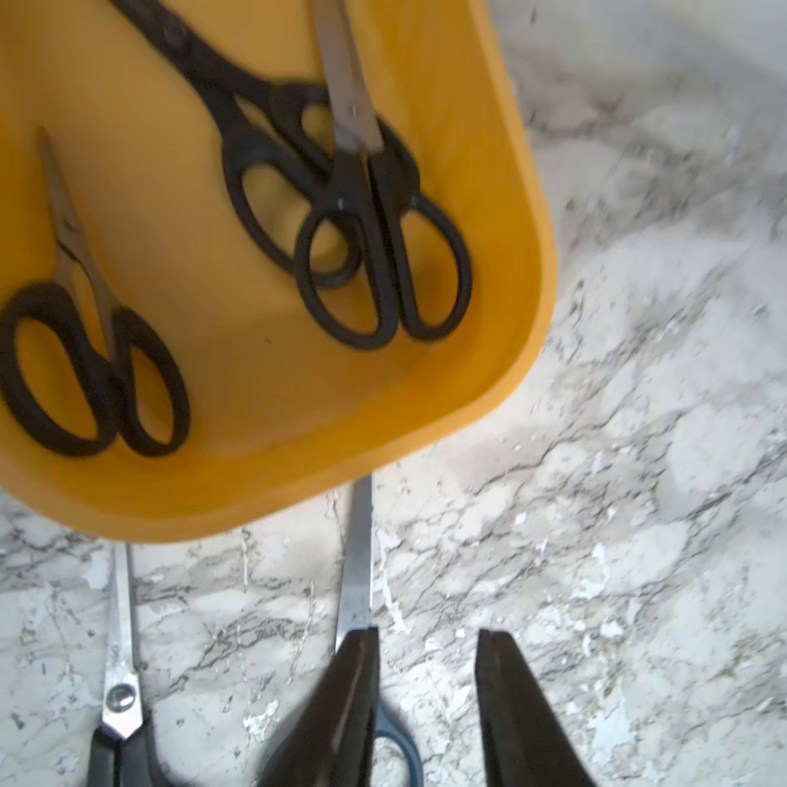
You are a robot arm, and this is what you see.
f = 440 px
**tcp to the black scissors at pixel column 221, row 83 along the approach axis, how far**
0.138 meters

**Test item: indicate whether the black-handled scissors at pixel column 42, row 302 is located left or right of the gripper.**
Left

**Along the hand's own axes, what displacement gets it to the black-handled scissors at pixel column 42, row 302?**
0.112 meters left; 0.053 meters up; 0.065 meters forward

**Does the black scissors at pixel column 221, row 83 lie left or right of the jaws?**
Left

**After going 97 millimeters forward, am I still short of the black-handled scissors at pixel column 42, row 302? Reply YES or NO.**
NO

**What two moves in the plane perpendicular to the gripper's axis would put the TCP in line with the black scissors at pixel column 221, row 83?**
0.077 meters left; 0.112 meters up

